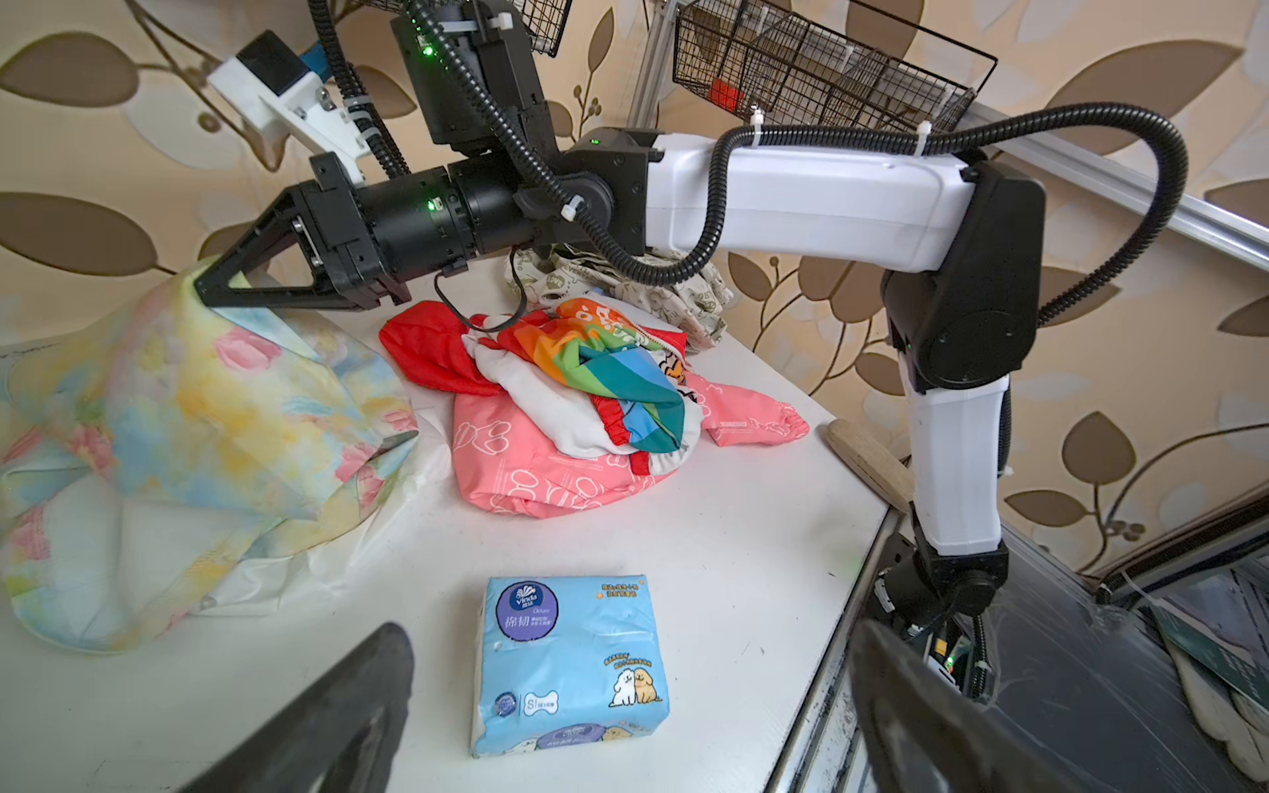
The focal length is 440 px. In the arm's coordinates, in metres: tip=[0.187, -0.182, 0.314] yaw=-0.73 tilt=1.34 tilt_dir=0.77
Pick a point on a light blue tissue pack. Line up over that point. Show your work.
Light blue tissue pack: at (570, 666)
Going straight down, the gripper lands: below the picture
Error right in the picture ≈ 0.030 m
Error up in the picture ≈ 0.085 m
Picture right, in the arm's axes = (cos(yaw), sin(yaw)) = (cos(-0.73), sin(-0.73)) = (0.745, -0.667)
Picture up, in the arm's axes = (-sin(yaw), cos(yaw)) = (0.667, 0.745)
Move = error right × picture right + error up × picture up = 0.030 × (0.745, -0.667) + 0.085 × (0.667, 0.745) = (0.079, 0.043) m
Target = tip + move = (0.187, -0.182) + (0.079, 0.043) = (0.266, -0.139) m
Length of the move = √(0.079² + 0.043²) = 0.090 m
Lined up before the move (within 0.02 m)? 0.090 ≥ 0.02, so no
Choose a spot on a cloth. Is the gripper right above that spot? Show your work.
Cloth: at (186, 425)
Going straight down, the gripper lands: below the picture
Error right in the picture ≈ -0.216 m
Error up in the picture ≈ 0.142 m
Picture right, in the arm's axes = (cos(yaw), sin(yaw)) = (cos(-0.73), sin(-0.73)) = (0.745, -0.667)
Picture up, in the arm's axes = (-sin(yaw), cos(yaw)) = (0.667, 0.745)
Move = error right × picture right + error up × picture up = -0.216 × (0.745, -0.667) + 0.142 × (0.667, 0.745) = (-0.066, 0.250) m
Target = tip + move = (0.187, -0.182) + (-0.066, 0.250) = (0.121, 0.068) m
Length of the move = √((-0.066)² + 0.250²) = 0.259 m
Lined up (within 0.02 m)? 0.259 ≥ 0.02, so no
